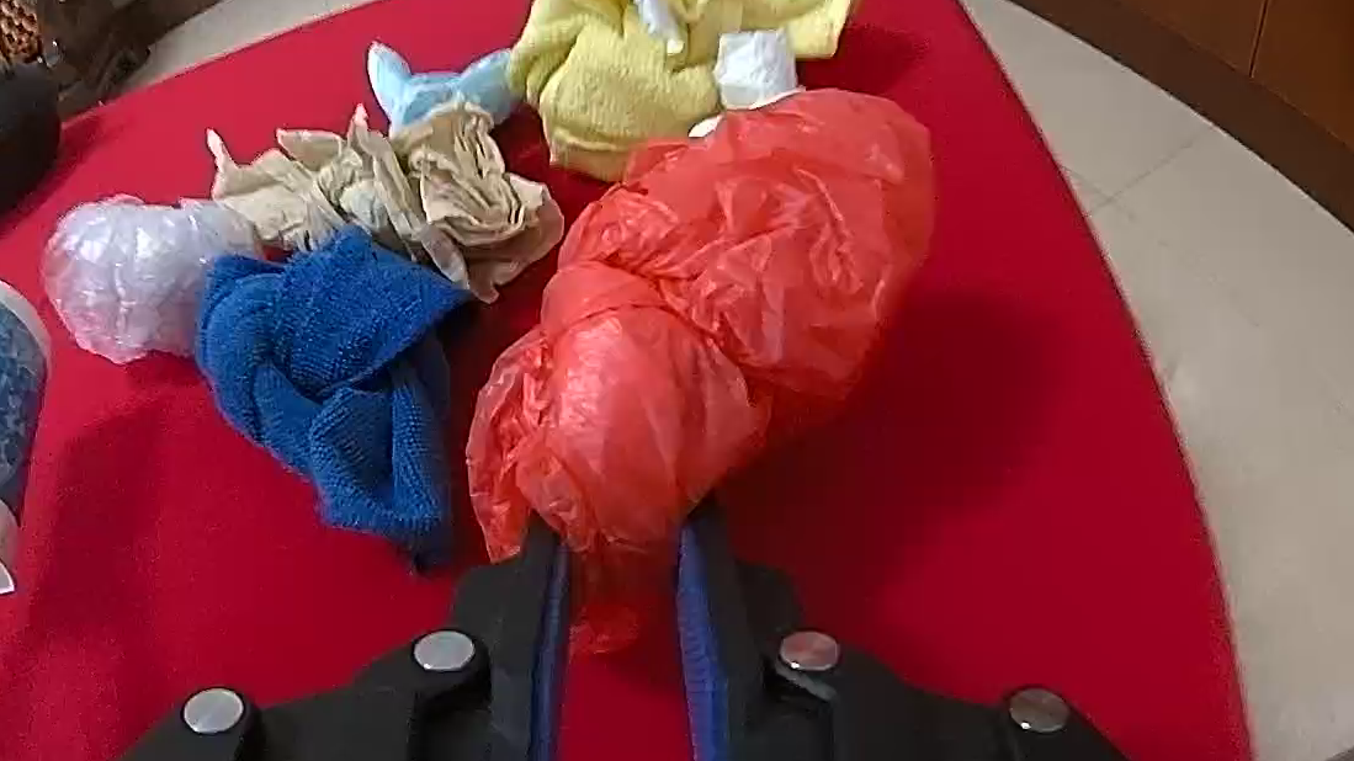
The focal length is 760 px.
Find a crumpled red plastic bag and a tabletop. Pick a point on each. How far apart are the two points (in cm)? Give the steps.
Crumpled red plastic bag: pixel (709, 325), depth ~ 10.6 cm
Tabletop: pixel (1041, 325), depth ~ 15.8 cm
Offset across the image ~ 8.6 cm
Depth offset = 15.8 - 10.6 = 5.2 cm
Total distance = sqrt(offset across the image**2 + depth offset**2) = sqrt(8.6**2 + 5.2**2) = 10.0 cm
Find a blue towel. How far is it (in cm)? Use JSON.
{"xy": [345, 362], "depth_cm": 16.8}
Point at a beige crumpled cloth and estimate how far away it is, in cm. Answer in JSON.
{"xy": [401, 196], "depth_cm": 18.9}
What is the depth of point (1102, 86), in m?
0.87
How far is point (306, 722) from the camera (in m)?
0.07
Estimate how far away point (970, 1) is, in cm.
107.1
